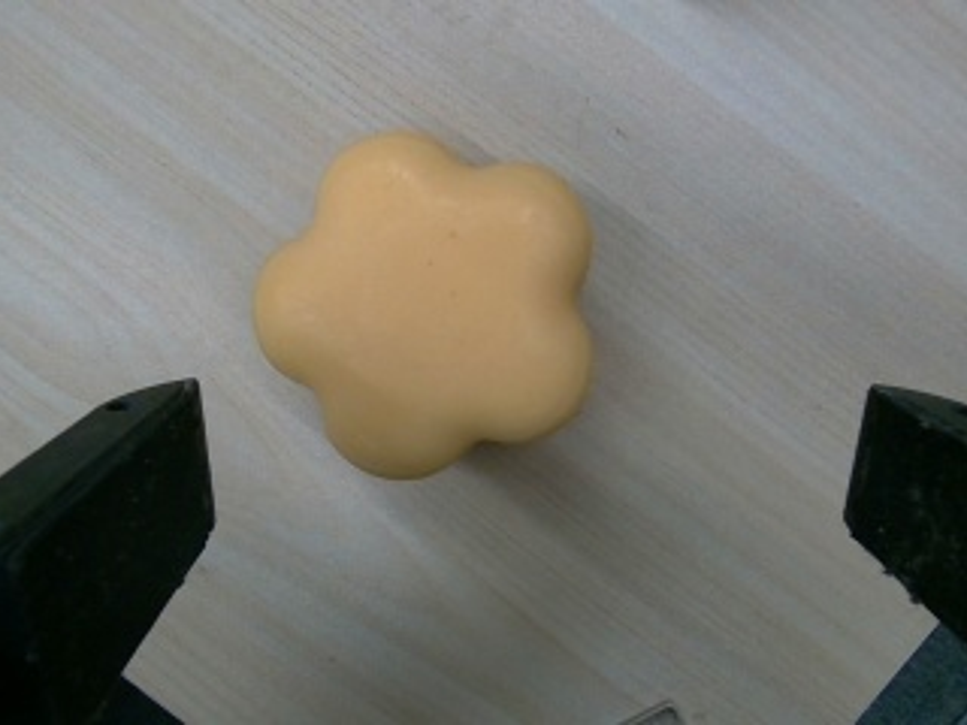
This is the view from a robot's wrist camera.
- camera-to-pale yellow flower-shaped soap @ (421,321) distance: 0.115 m
- the pale yellow flower-shaped soap @ (421,321) measured width: 0.058 m
